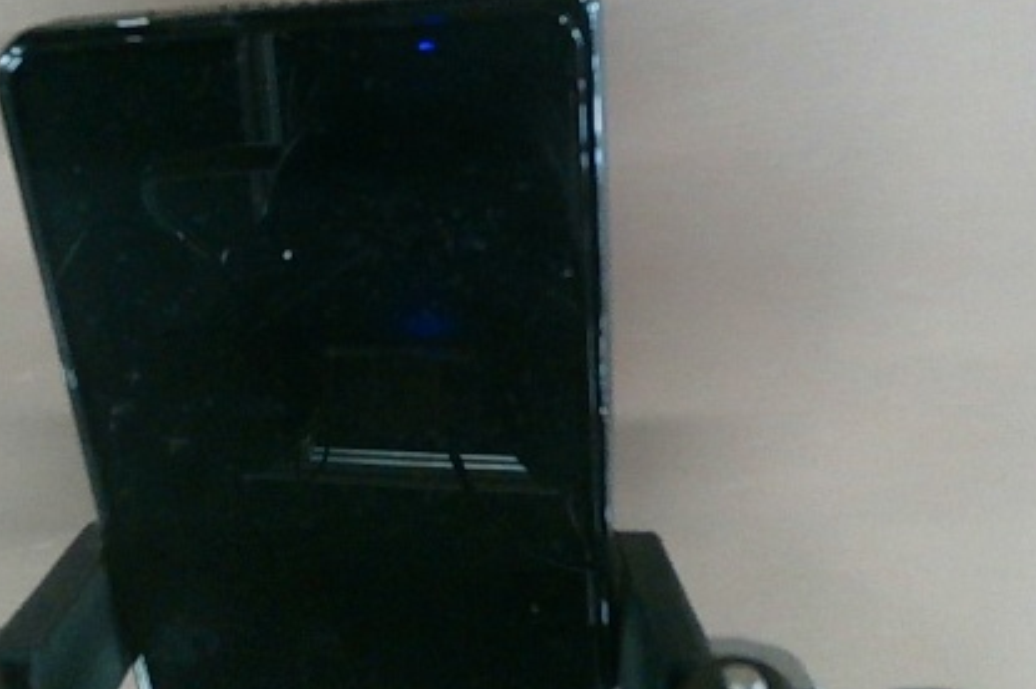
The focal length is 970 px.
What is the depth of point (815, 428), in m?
0.18
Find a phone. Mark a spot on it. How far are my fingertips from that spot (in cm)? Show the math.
Where the fingertips would meet: pixel (382, 565), depth ≈ 16.4 cm
Phone: pixel (315, 220), depth ≈ 11.7 cm
Ahead = object depth − fingertip depth = 11.7 − 16.4 = -4.7 cm
Right of the fingertips ≈ -0.5 cm
Down from the fingertips ≈ -5.9 cm
Straight-line distance = √(ahead² + right² + down²) = √((-4.7)² + (-0.5)² + (-5.9)²) = 7.6 cm
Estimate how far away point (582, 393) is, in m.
0.12
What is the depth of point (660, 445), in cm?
18.6
